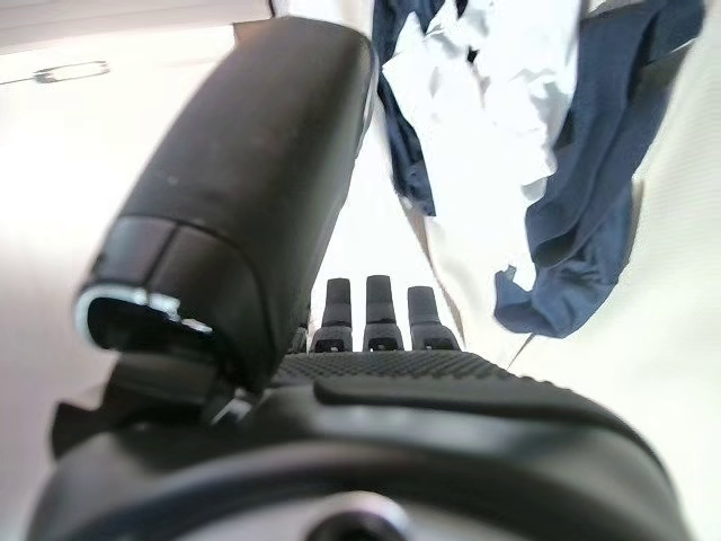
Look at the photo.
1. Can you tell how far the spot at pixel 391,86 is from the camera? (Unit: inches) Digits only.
21.0
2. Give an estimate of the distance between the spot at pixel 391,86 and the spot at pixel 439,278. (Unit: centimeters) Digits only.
31.6
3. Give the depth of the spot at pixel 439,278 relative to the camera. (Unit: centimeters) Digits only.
56.8
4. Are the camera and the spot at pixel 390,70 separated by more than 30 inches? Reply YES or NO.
NO
